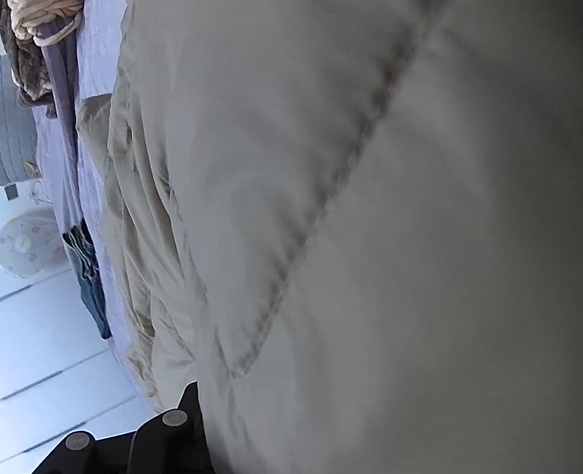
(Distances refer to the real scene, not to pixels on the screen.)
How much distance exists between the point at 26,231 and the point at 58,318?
2.186ft

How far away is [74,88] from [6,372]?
6.373ft

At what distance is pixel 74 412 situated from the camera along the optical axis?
4.769ft

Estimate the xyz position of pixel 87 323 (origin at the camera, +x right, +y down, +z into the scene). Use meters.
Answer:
(-1.414, 0.572, 1.889)

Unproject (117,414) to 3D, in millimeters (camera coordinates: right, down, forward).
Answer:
(-1072, 1070, 1583)

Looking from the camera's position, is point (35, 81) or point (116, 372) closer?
point (35, 81)

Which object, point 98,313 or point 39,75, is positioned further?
point 98,313

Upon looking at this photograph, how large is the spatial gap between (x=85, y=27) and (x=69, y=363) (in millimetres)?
2001

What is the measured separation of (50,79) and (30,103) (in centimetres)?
8.2

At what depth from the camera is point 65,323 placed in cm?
180.9

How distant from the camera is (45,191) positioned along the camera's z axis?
62.11 inches

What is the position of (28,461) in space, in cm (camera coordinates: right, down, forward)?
(-154.3, 126.4, 108.2)

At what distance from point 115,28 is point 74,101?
1.347 feet

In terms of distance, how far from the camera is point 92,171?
572mm

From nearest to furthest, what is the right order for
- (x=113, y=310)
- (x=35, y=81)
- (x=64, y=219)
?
(x=35, y=81), (x=113, y=310), (x=64, y=219)

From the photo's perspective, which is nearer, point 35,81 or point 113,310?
point 35,81

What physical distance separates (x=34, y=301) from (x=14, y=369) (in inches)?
21.43

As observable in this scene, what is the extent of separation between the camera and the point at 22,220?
1.76 metres

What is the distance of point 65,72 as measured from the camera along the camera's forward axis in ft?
1.79

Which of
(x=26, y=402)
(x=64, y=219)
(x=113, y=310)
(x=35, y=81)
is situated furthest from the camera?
(x=26, y=402)

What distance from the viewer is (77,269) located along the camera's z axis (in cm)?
101.8

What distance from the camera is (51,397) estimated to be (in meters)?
1.44

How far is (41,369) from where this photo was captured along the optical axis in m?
1.51
